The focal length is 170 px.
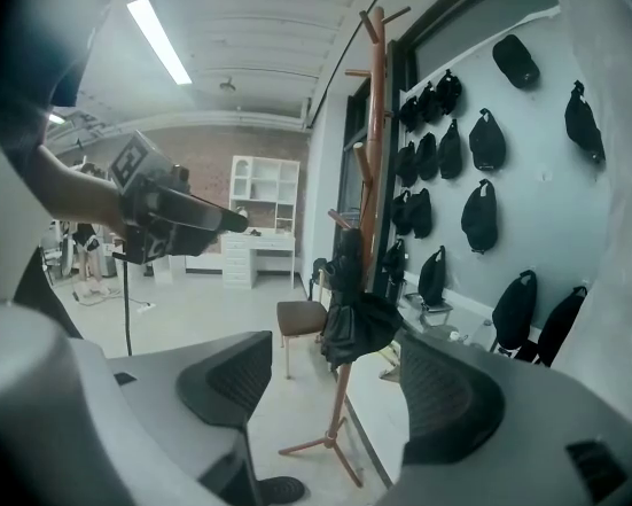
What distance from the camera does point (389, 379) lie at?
2.110 ft

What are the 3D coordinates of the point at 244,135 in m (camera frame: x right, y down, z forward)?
(-1.212, -1.909, 2.463)

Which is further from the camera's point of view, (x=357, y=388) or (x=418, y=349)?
(x=357, y=388)

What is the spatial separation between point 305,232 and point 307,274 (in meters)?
0.644

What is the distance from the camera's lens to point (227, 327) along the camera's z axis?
1523 mm

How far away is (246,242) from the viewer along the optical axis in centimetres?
230.5

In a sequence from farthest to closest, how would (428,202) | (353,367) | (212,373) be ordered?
(353,367)
(428,202)
(212,373)

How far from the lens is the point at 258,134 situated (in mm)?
2501

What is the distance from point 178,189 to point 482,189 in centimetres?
87.7

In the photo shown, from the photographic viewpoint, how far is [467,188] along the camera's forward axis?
0.550m

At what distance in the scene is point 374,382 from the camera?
0.683 m

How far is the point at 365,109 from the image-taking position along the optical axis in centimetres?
166.5

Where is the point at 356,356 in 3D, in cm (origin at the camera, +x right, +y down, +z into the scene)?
(6.9, 18.8, 28.3)

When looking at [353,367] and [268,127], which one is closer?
[353,367]

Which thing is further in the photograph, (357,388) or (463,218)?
(357,388)

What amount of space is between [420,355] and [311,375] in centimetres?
129.8

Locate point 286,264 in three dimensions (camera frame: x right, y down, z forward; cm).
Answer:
(-51.5, 19.8, 298.3)

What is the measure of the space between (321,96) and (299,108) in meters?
0.686

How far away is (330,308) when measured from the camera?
1.100 ft

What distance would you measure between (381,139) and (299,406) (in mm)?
1277

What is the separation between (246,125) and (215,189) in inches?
46.29

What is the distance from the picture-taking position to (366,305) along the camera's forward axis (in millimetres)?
310

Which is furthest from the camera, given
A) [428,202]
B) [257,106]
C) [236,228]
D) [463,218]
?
[257,106]
